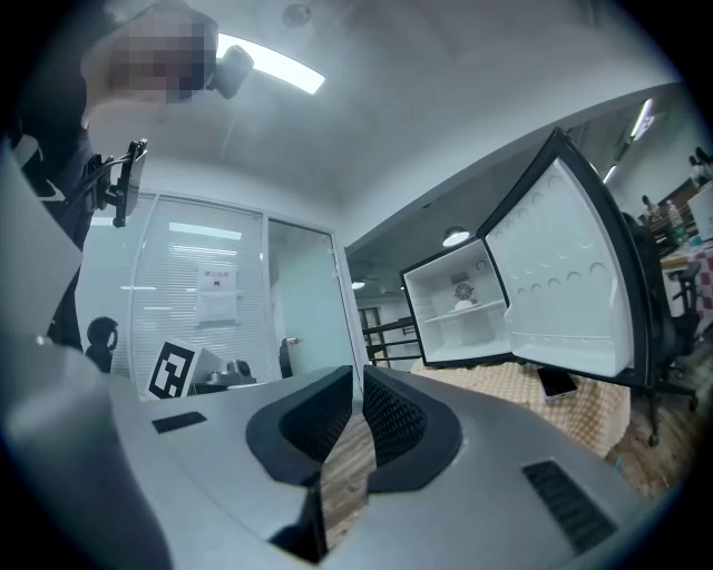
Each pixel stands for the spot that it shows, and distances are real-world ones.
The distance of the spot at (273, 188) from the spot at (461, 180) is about 2143 millimeters.
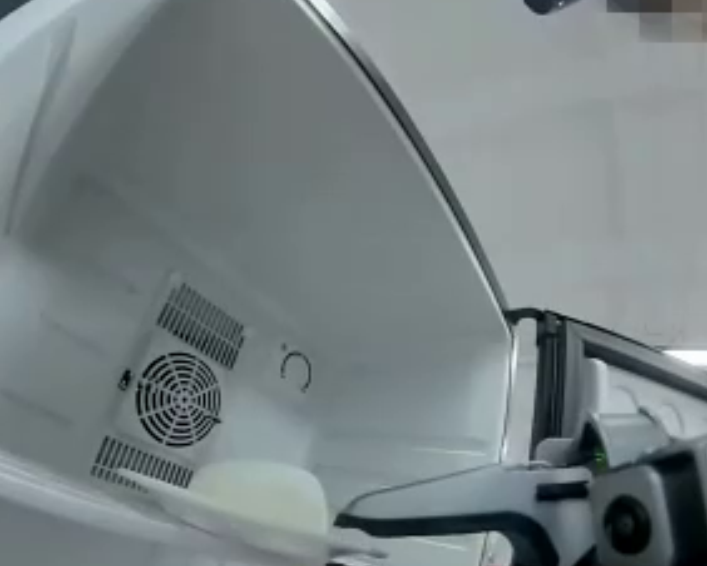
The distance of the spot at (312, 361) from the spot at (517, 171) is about 2951 millimeters.
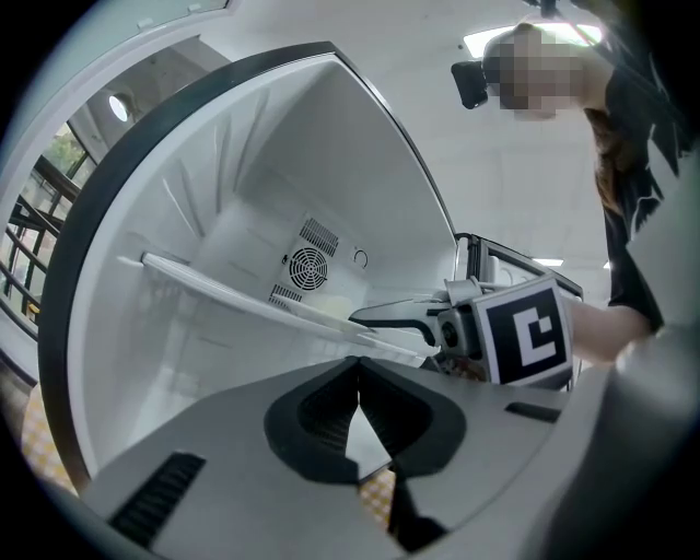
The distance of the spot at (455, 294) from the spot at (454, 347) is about 47 millimeters.
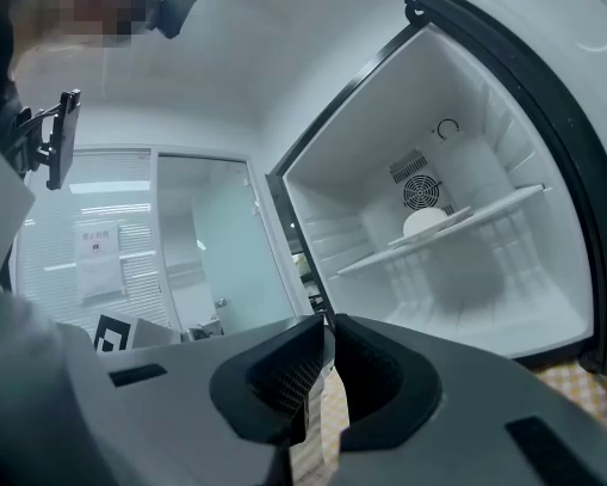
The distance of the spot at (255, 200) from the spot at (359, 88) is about 1695 millimeters.
